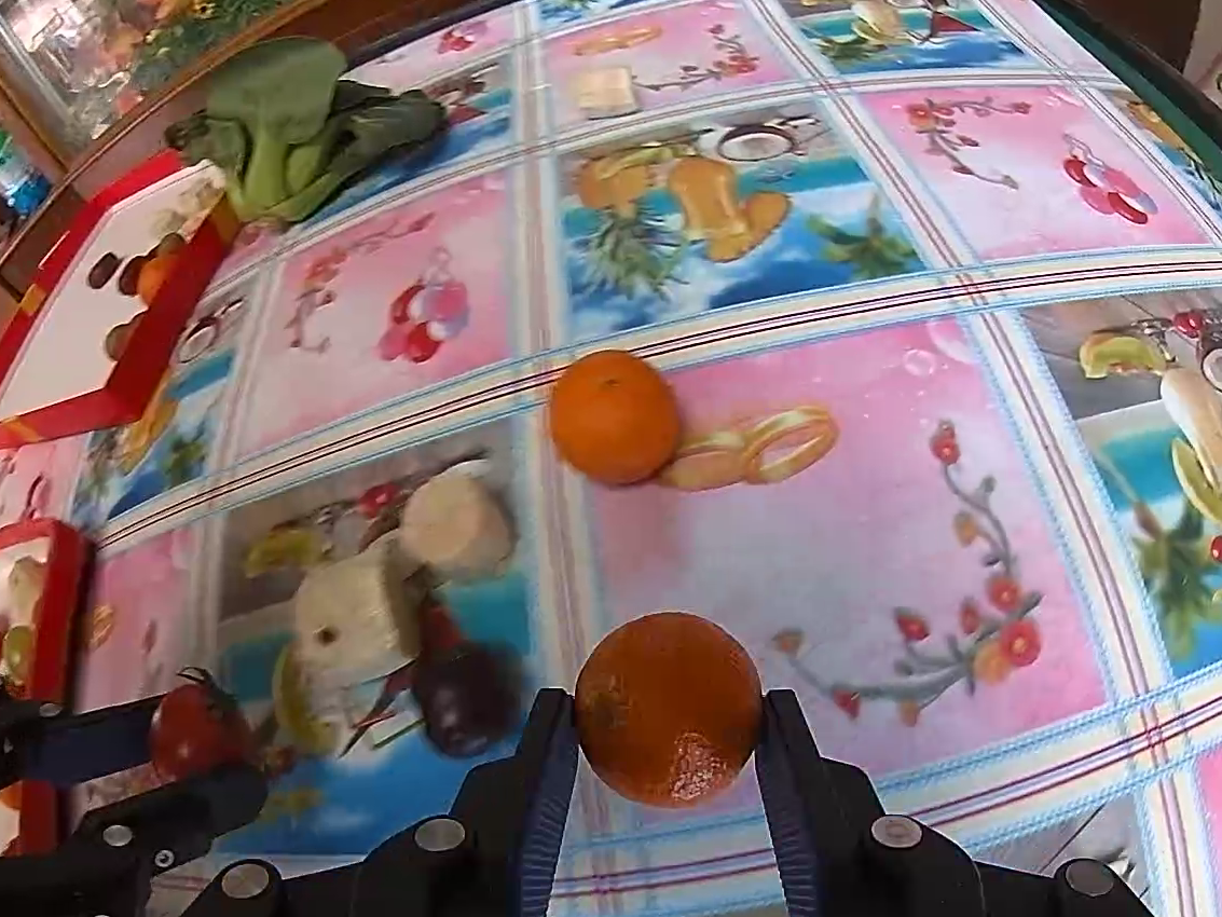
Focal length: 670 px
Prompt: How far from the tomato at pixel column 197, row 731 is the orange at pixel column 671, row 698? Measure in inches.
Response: My estimate is 5.0 inches.

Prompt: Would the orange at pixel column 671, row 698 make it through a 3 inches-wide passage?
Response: Yes

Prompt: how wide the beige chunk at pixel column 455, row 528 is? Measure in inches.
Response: About 1.2 inches, judging by the image.

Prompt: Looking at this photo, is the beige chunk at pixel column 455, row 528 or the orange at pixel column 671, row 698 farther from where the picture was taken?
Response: The beige chunk lies farther out.

